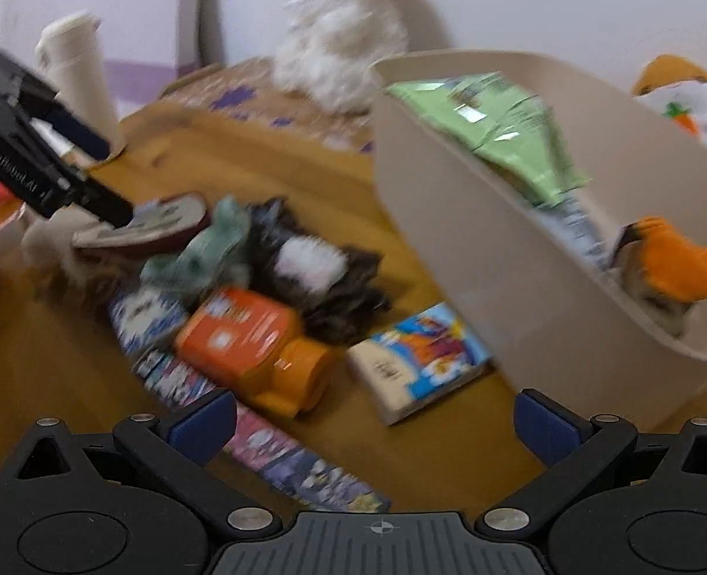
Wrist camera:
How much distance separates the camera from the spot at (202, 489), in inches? 2.6 inches
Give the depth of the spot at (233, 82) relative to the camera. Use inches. 23.3 inches
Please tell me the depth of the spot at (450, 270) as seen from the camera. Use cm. 26.0 centimetres
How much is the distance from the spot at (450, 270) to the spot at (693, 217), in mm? 203 millimetres
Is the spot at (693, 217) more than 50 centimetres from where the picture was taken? Nope
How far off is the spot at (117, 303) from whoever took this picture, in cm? 26.6 centimetres
